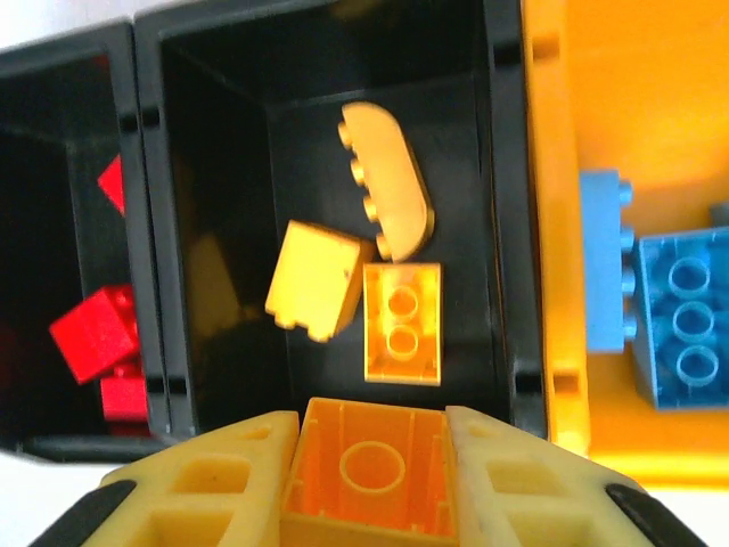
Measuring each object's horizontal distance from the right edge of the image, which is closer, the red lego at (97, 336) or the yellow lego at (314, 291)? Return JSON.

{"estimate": "the yellow lego"}

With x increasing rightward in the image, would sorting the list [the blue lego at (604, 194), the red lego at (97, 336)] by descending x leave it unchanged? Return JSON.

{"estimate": "yes"}

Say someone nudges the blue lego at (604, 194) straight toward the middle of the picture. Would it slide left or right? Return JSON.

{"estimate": "left"}

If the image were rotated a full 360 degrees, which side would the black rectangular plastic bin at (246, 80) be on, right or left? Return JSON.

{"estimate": "left"}

